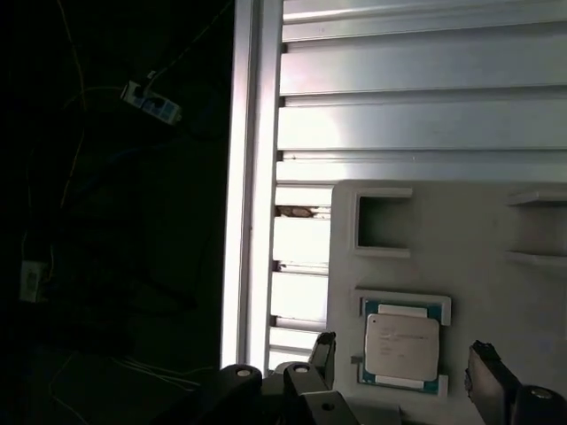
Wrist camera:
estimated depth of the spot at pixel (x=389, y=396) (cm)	22
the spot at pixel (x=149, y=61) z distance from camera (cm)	112
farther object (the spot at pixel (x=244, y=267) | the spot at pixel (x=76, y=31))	spot at pixel (x=76, y=31)
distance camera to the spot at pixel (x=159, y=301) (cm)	109
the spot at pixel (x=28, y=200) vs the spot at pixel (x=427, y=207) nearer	spot at pixel (x=427, y=207)
